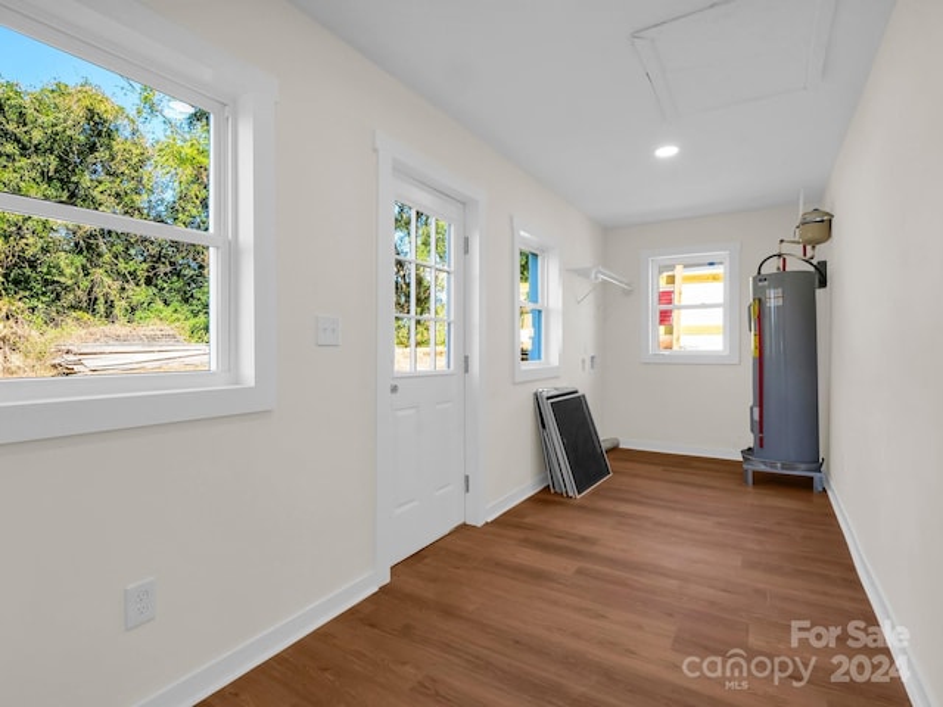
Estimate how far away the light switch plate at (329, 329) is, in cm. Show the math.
Opposite edges: (327, 315), (327, 346)
Physical size: about 13.2 cm
Size in pixels = 346 - 315 = 31 px
Focal length: about 500 px
Depth = focal length * physical size / size in pixels = 500 * 13.2 / 31 = 212.9 cm
